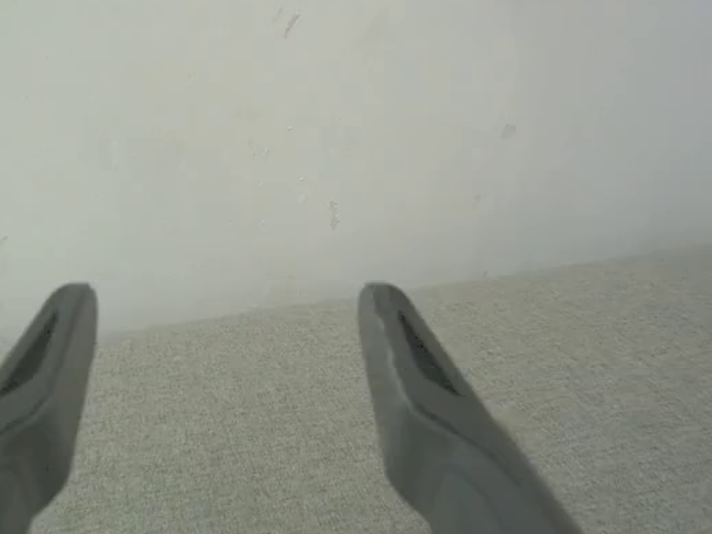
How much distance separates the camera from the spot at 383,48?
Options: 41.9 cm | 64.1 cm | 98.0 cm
41.9 cm
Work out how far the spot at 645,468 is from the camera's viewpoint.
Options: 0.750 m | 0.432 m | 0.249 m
0.249 m
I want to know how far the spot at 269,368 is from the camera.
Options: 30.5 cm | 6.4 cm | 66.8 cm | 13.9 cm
30.5 cm
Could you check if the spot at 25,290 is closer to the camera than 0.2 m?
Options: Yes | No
No
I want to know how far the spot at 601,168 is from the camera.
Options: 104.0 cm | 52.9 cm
52.9 cm
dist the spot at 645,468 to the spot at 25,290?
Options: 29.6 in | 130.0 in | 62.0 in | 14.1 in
14.1 in
